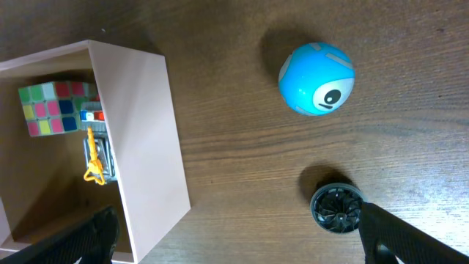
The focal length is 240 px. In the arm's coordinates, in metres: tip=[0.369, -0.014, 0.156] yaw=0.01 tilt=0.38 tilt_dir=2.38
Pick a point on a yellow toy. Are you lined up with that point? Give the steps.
Yellow toy: at (95, 166)
Going straight down, the gripper lands at: (276, 139)
Error right in the image ≈ -0.160 m
Error up in the image ≈ -0.020 m
Image right, in the arm's axes = (cos(yaw), sin(yaw)) = (cos(0.01), sin(0.01)) = (1.000, 0.010)
Image up, in the arm's axes = (-sin(yaw), cos(yaw)) = (-0.010, 1.000)
Move = error right * image right + error up * image up = -0.160 * (1.000, 0.010) + (-0.020) * (-0.010, 1.000) = (-0.160, -0.022) m
Goal = tip + move = (0.369, -0.014) + (-0.160, -0.022) = (0.209, -0.036) m
Length of the move = sqrt((-0.160)^2 + (-0.022)^2) = 0.162 m
Lined up (within 0.02 m)? 0.162 >= 0.02, so no
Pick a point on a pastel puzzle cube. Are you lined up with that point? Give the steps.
Pastel puzzle cube: at (53, 99)
Going straight down, the gripper lands at: (276, 139)
Error right in the image ≈ -0.233 m
Error up in the image ≈ 0.040 m
Image right, in the arm's axes = (cos(yaw), sin(yaw)) = (cos(0.01), sin(0.01)) = (1.000, 0.010)
Image up, in the arm's axes = (-sin(yaw), cos(yaw)) = (-0.010, 1.000)
Move = error right * image right + error up * image up = -0.233 * (1.000, 0.010) + 0.040 * (-0.010, 1.000) = (-0.233, 0.038) m
Goal = tip + move = (0.369, -0.014) + (-0.233, 0.038) = (0.136, 0.024) m
Length of the move = sqrt((-0.233)^2 + 0.038^2) = 0.236 m
Lined up (within 0.02 m)? 0.236 >= 0.02, so no
